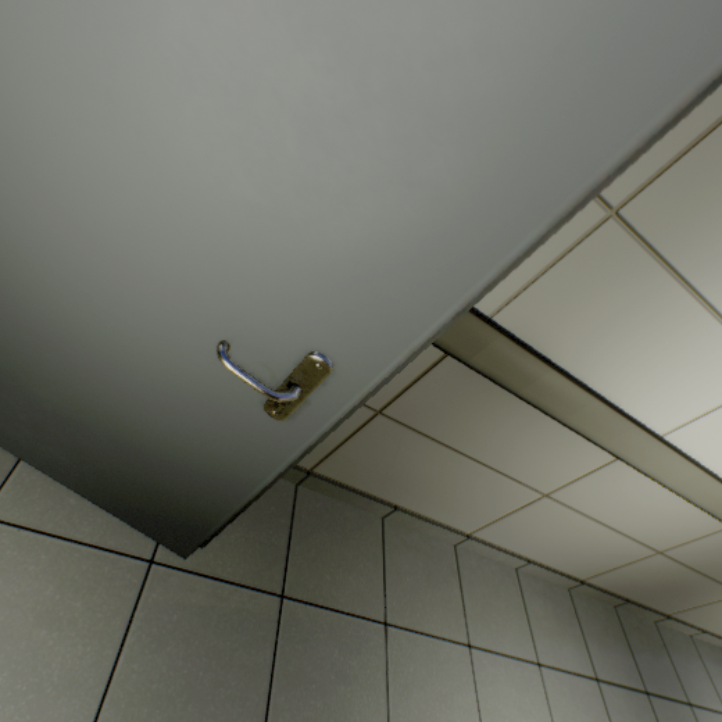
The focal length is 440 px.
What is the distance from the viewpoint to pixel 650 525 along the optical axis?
2302mm

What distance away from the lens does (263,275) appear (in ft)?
2.79

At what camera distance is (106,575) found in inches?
54.6

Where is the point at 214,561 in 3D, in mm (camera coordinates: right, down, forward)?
(-533, 728, 1611)

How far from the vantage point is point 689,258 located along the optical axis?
1.26 m

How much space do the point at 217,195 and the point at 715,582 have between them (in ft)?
11.8

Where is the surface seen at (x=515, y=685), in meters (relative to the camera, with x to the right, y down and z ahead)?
(0.73, 1.54, 2.11)

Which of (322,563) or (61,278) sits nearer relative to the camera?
(61,278)

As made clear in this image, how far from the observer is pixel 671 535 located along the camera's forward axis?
7.78 feet

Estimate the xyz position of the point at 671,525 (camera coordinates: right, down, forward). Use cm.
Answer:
(160, 85, 230)

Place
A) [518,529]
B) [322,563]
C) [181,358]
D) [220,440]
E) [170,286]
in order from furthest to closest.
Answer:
[518,529] → [322,563] → [220,440] → [181,358] → [170,286]

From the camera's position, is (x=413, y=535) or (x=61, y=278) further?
(x=413, y=535)

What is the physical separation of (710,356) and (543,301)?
66cm

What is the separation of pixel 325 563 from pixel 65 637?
0.94 metres

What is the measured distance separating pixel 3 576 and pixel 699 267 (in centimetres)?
215

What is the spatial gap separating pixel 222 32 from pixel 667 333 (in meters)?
1.48

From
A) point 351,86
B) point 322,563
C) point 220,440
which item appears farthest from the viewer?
point 322,563

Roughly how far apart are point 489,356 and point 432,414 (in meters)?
0.38

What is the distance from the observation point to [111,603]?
4.44 feet

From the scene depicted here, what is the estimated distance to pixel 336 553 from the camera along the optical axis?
1.95 m

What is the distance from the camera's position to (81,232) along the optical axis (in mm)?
887

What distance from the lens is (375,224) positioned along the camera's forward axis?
29.4 inches
